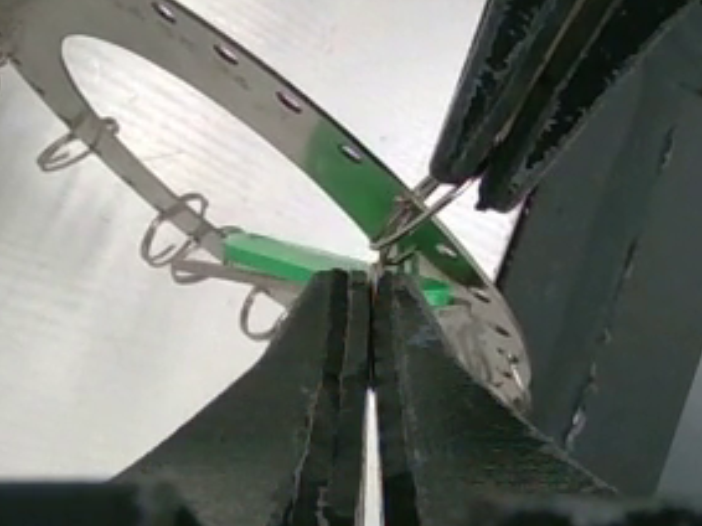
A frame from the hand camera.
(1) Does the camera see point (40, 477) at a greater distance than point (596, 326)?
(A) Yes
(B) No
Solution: (B)
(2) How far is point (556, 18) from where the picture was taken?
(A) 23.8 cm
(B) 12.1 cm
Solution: (B)
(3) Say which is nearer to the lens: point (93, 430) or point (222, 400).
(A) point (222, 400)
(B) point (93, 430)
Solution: (A)
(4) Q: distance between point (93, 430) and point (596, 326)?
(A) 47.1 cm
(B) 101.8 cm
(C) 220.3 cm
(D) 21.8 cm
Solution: (D)
